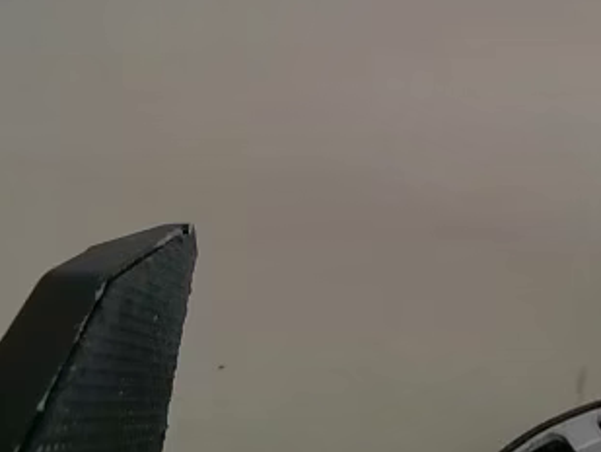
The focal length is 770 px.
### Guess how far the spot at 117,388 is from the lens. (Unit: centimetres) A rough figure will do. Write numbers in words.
eight centimetres

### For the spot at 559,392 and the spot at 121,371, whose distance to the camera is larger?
the spot at 559,392

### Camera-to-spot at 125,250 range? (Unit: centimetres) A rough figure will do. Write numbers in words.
nine centimetres

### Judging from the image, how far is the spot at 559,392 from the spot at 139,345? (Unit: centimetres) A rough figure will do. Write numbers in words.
thirteen centimetres

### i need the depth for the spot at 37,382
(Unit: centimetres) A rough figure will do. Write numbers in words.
six centimetres

